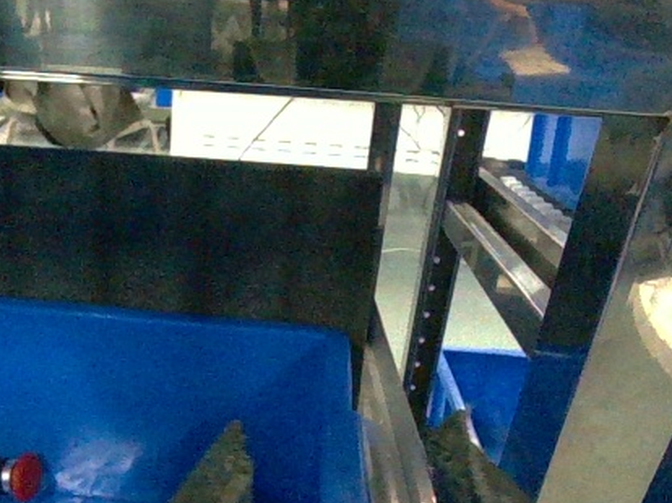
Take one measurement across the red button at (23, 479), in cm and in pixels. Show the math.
True span: about 3.6 cm
Endpoints: (18, 500), (32, 453)
Apparent span = sqrt((32 - 18)^2 + (500 - 453)^2) = 49 px
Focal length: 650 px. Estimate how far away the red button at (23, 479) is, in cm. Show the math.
Distance = focal length * true span / apparent span = 650 * 3.6 / 49 = 47.8 cm
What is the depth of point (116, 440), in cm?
51.6
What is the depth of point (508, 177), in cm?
88.0
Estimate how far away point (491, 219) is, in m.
0.812
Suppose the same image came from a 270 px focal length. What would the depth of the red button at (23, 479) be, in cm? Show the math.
Distance = focal length * true span / apparent span = 270 * 3.6 / 49 = 19.8 cm
